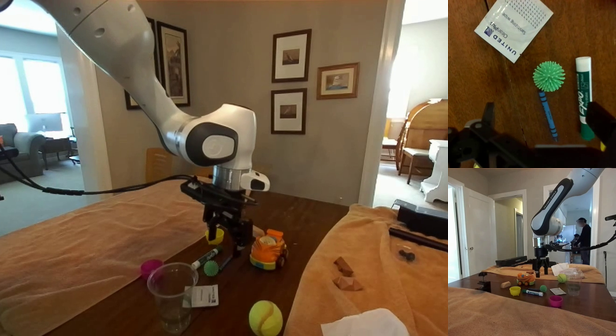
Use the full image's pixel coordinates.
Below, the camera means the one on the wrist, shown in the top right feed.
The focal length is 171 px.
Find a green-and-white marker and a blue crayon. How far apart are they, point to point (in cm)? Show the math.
Green-and-white marker: at (585, 93), depth ≈ 22.9 cm
Blue crayon: at (548, 114), depth ≈ 23.7 cm
Offset across the image ≈ 5.6 cm
Depth offset = 23.7 - 22.9 = 0.8 cm
Total distance = √(offset across the image² + depth offset²) = √(5.6² + 0.8²) = 5.7 cm
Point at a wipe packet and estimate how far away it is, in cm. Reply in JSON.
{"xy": [513, 28], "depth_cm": 21.5}
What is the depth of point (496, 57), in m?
0.227
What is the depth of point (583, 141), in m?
0.267
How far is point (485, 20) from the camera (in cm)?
21.0
